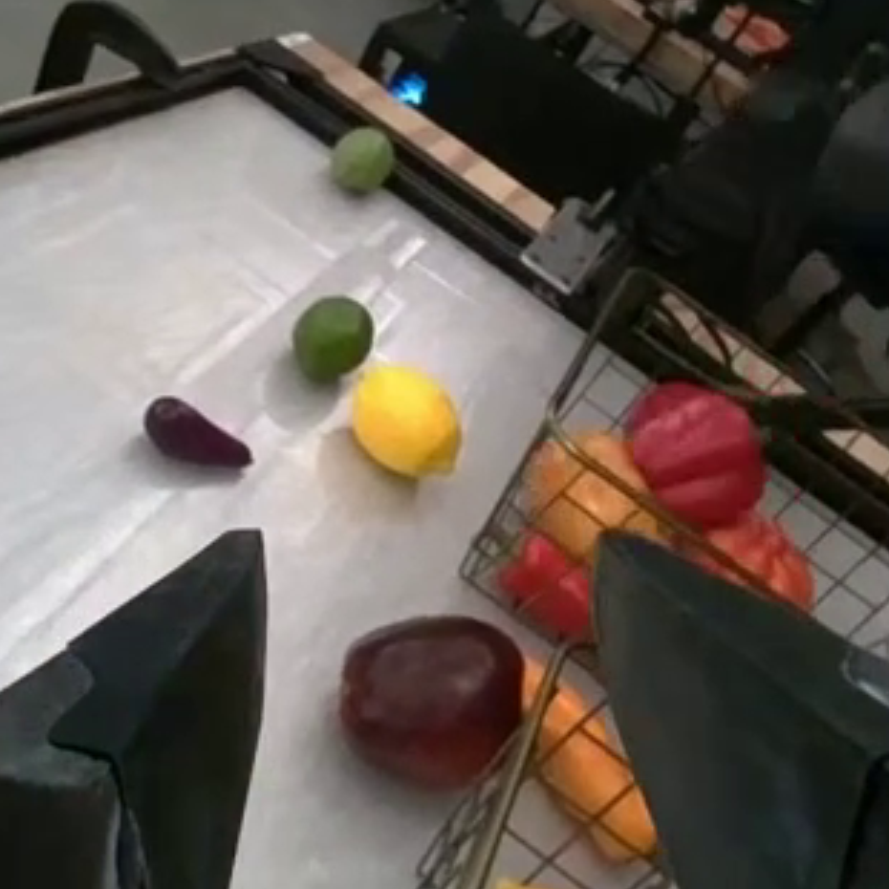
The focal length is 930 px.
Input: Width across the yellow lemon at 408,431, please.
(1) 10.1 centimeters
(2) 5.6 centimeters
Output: 2
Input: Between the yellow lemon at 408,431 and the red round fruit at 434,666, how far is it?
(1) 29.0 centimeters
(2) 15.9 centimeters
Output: 2
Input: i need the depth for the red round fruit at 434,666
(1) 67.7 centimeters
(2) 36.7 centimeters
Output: 2
